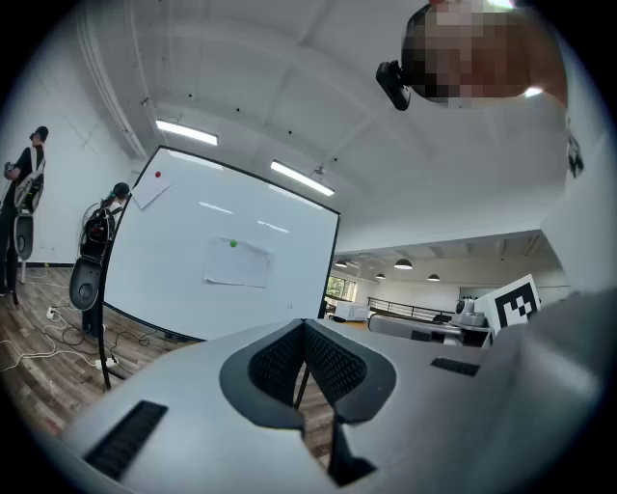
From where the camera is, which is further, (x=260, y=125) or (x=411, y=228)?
(x=411, y=228)

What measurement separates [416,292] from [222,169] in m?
6.352

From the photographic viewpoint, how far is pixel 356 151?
2475 millimetres

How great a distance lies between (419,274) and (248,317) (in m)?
6.078

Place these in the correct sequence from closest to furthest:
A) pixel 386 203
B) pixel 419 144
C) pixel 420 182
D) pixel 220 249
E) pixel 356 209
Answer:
pixel 220 249 → pixel 419 144 → pixel 420 182 → pixel 386 203 → pixel 356 209

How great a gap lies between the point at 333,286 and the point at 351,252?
128.3 cm

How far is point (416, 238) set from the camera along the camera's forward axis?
2.639m

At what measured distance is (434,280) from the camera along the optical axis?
13.762 ft

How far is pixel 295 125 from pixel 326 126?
0.553m

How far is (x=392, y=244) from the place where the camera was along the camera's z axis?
310.1cm

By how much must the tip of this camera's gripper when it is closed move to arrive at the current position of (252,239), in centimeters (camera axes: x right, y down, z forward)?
(-28.4, -8.9, 57.4)

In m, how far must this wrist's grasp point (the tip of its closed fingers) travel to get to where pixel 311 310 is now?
0.751

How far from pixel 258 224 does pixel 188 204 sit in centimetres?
35.8

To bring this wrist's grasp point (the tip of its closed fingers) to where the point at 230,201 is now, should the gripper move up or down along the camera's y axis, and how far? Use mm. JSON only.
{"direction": "up", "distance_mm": 279}

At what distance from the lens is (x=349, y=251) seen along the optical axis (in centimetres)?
413.7

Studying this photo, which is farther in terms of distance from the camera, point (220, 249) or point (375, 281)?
point (375, 281)

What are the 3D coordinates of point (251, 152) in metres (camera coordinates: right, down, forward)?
(-1.289, -2.120, 2.816)

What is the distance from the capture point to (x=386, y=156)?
2.370m

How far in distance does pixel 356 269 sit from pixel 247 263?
15.677ft

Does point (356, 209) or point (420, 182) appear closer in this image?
point (420, 182)

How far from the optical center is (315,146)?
2.545 meters

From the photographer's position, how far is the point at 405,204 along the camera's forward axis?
9.573ft

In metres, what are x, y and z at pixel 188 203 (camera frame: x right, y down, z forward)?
(-0.564, -0.207, 0.555)

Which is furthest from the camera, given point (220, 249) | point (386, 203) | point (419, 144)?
point (386, 203)

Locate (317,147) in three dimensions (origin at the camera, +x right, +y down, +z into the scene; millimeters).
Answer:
(183, -1991, 2560)

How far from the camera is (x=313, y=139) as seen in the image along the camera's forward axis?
7.863ft

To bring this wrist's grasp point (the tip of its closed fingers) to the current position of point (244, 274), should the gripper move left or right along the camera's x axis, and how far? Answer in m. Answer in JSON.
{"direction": "left", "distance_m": 0.313}
